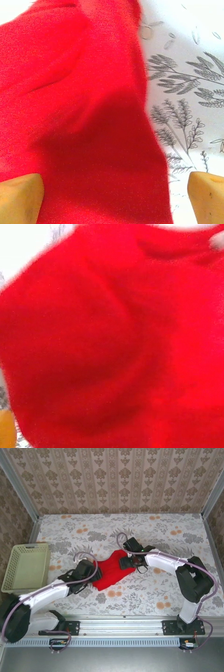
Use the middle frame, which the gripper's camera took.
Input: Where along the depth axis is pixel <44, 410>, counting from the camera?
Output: approx. 139 mm
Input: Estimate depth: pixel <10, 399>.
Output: approx. 136 mm
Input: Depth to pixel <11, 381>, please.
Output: approx. 136 mm
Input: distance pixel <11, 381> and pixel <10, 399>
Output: approx. 8 mm
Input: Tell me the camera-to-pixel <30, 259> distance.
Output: approx. 152 mm
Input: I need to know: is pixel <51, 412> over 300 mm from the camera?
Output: no
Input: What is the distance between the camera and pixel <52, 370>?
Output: approx. 140 mm
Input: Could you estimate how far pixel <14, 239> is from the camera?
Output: approx. 150 mm
